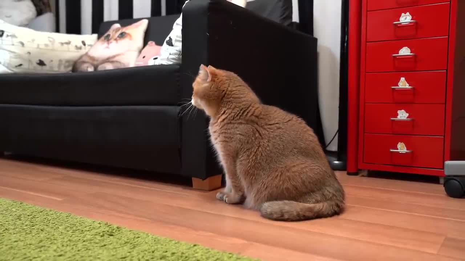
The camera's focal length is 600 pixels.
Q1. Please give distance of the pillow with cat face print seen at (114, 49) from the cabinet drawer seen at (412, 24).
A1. Roughly 3.5 feet.

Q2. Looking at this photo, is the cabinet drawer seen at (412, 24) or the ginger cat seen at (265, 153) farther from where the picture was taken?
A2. The cabinet drawer.

